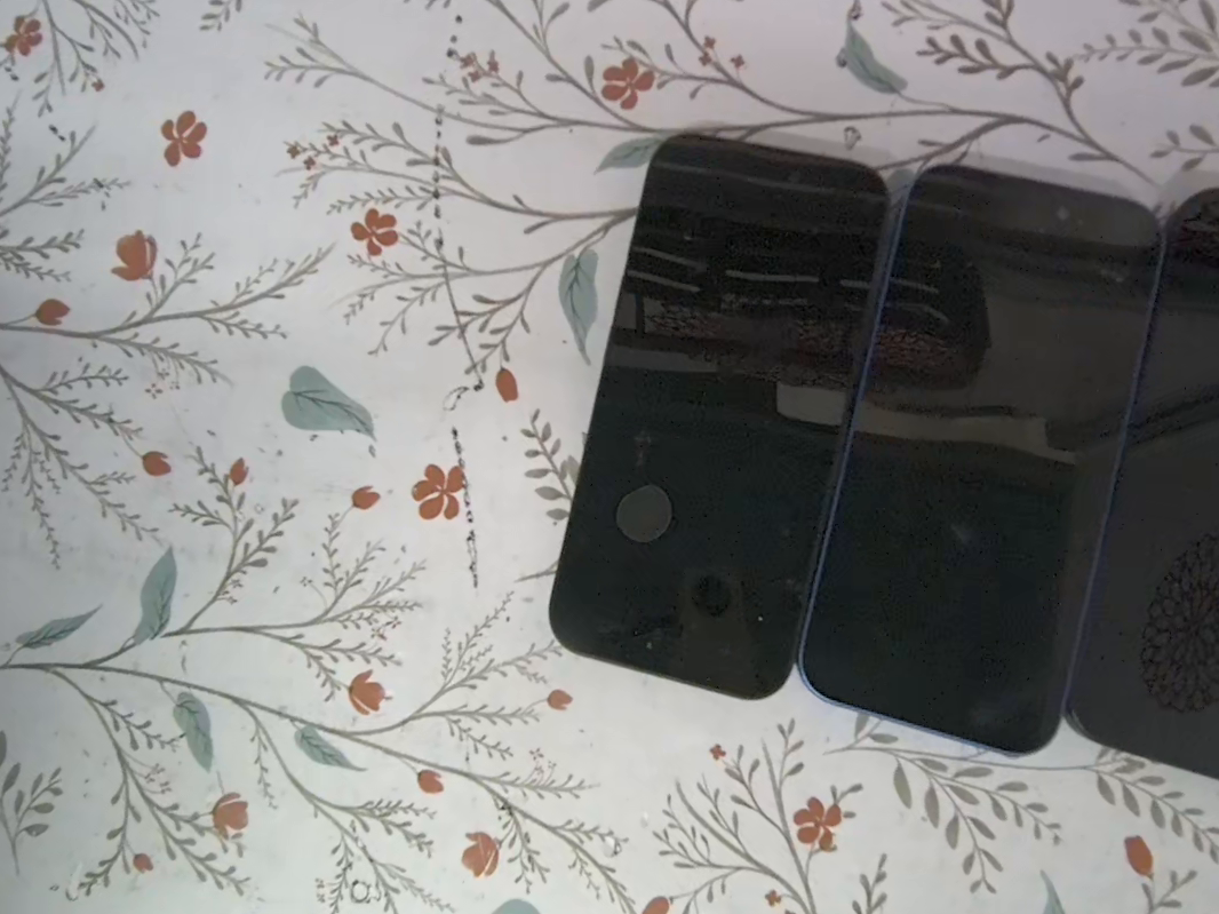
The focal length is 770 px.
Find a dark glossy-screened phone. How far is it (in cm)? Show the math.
Location: (1026, 264)
Edge pixels: (921, 726), (1041, 182)
Span in pixels = sqrt((1041 - 921)**2 + (726 - 182)**2) = 557 px
Actual span ~ 14.8 cm
Depth = focal length * actual span / span in pixels = 770 * 14.8 / 557 = 20.5 cm
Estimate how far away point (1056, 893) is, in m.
0.21
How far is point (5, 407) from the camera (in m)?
0.25
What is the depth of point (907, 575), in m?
0.22
